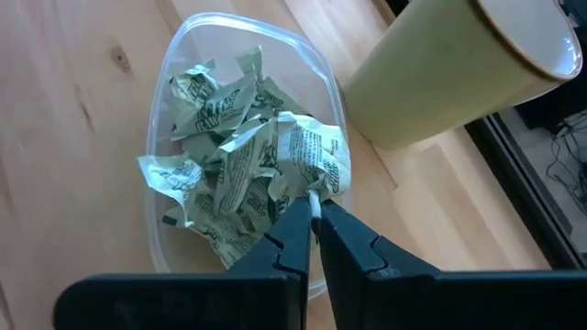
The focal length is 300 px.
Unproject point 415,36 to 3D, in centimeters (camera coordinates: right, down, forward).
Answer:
(7.1, -7.3, 17.1)

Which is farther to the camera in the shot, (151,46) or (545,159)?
(545,159)

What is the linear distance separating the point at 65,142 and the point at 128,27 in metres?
0.08

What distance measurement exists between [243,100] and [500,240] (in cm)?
26.2

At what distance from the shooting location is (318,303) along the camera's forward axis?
176 mm

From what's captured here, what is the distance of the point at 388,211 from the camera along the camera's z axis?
0.734ft

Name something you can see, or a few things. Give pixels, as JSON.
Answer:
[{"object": "clear bin", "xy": [174, 63]}]

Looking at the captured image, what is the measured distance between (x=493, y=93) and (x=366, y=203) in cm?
10.4

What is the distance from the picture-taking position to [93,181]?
0.491ft

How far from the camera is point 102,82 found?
168 mm

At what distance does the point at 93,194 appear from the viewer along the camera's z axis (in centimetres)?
14.8

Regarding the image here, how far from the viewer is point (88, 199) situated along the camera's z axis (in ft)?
0.48

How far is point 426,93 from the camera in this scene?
179 millimetres

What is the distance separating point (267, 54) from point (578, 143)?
306.3 centimetres

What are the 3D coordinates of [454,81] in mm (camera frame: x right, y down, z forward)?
(90, -45, 163)

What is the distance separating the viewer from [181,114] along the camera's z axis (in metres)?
0.14

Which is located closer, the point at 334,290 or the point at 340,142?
the point at 334,290

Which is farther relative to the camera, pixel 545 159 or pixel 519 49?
pixel 545 159
